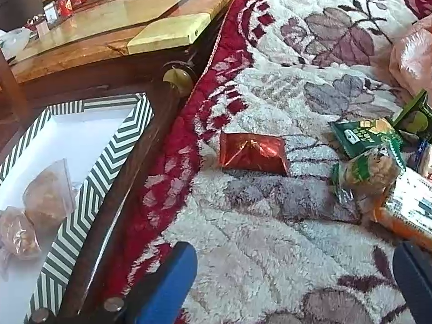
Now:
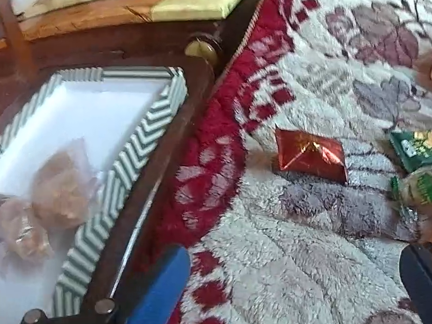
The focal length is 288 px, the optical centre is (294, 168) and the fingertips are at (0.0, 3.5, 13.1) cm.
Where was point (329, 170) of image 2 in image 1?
[269, 164]
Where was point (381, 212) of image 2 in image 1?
[317, 195]
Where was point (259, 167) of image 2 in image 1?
[211, 169]
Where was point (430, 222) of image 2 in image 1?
[368, 201]
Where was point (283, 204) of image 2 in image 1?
[226, 196]
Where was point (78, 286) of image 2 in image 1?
[60, 275]
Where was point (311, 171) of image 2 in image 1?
[253, 166]
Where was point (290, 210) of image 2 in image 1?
[233, 201]
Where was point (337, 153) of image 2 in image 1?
[275, 147]
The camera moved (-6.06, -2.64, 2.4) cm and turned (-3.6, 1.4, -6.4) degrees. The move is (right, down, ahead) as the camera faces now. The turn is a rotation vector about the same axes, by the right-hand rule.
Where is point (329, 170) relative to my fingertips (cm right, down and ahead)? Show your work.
Match in image 1: (269, 164)
Lens distortion: small
With the camera's turn undone = (269, 164) rotated by (3.6, -1.4, 6.4) degrees = (263, 143)
Disparity in x = 263 - 329 = -66 px
Pixels from centre = 263 - 294 = -31 px
Depth = (focal length * move right - pixels from centre * move ahead) / disparity = (288 * (-6.06) - (-31) * 2.4) / (-66) = (-1745.28 - (-74.4)) / (-66) = -1670.88 / (-66) = 25.3 cm
Right of the camera = (x - centre x) * depth / focal length = (329 - 294) * 25.3 / 288 = 3.1 cm
Down from the camera = (y - centre y) * depth / focal length = (170 - 168) * 25.3 / 288 = 0.2 cm
Offset = (right, down, depth) - fingertips = (3.1, 0.2, 25.3) - (0.0, 3.5, 13.1) = (3.1, -3.3, 12.2) cm
Between the fingers? no
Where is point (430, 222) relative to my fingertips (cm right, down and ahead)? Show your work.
Match in image 1: (368, 201)
Lens distortion: too large to triangulate
Depth ≈ 22.6 cm
Right of the camera ≈ 11.8 cm
Down from the camera ≈ 4.7 cm
Offset = (right, down, depth) - fingertips = (11.8, 4.7, 22.6) - (0.0, 3.5, 13.1) = (11.8, 1.2, 9.5) cm
Between the fingers? no
